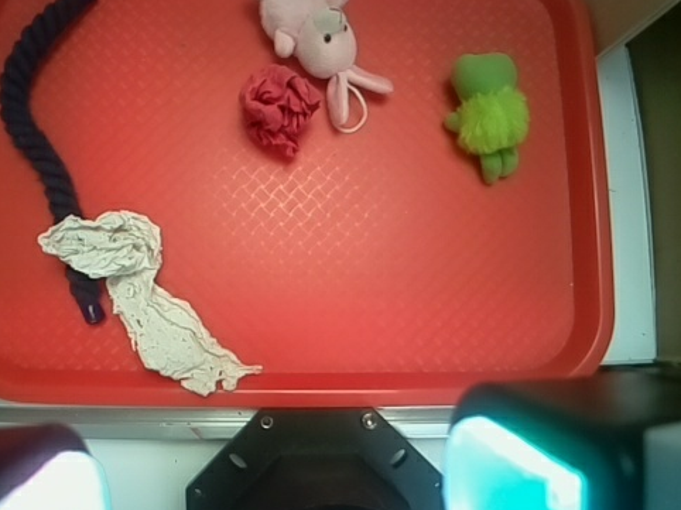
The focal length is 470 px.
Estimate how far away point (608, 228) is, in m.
0.281
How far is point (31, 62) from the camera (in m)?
0.285
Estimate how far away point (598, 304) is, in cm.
27.9
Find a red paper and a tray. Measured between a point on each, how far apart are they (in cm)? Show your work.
Red paper: pixel (280, 112), depth ≈ 25.6 cm
Tray: pixel (416, 295), depth ≈ 28.8 cm
Offset across the image ≈ 13.2 cm
Depth offset = 28.8 − 25.6 = 3.2 cm
Straight-line distance = √(offset across the image² + depth offset²) = √(13.2² + 3.2²) = 13.6 cm
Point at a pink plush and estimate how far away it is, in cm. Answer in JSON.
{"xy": [315, 28], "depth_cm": 26.6}
